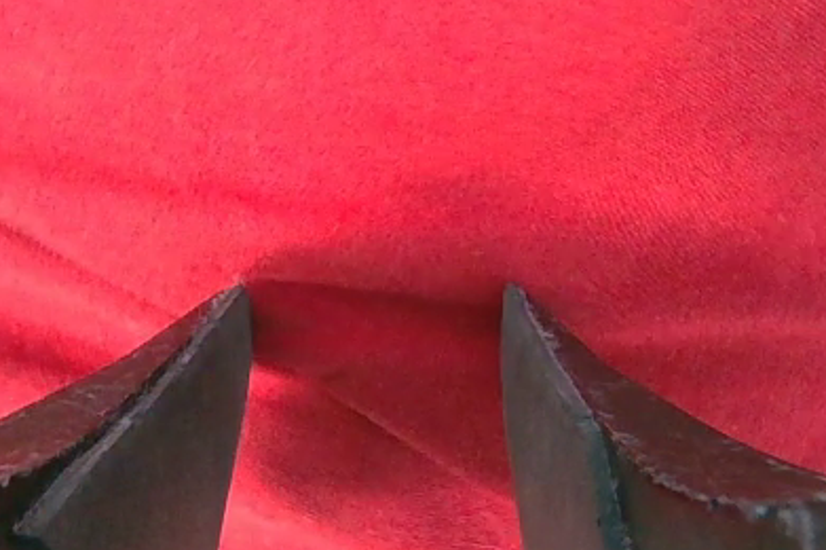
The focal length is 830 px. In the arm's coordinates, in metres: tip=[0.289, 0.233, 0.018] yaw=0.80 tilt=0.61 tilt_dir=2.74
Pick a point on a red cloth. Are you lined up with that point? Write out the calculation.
Red cloth: at (381, 13)
Where the gripper would land if it went straight down: (383, 294)
Offset right in the image ≈ -0.001 m
Offset up in the image ≈ 0.052 m
Image right, in the arm's axes = (cos(yaw), sin(yaw)) = (cos(0.80), sin(0.80)) = (0.697, 0.717)
Image up, in the arm's axes = (-sin(yaw), cos(yaw)) = (-0.717, 0.697)
Move = offset right × image right + offset up × image up = -0.001 × (0.697, 0.717) + 0.052 × (-0.717, 0.697) = (-0.038, 0.036) m
New position = tip + move = (0.289, 0.233) + (-0.038, 0.036) = (0.251, 0.269) m
Distance to move = √((-0.038)² + 0.036²) = 0.052 m
Lined up (within 0.02 m)? 0.052 ≥ 0.02, so no
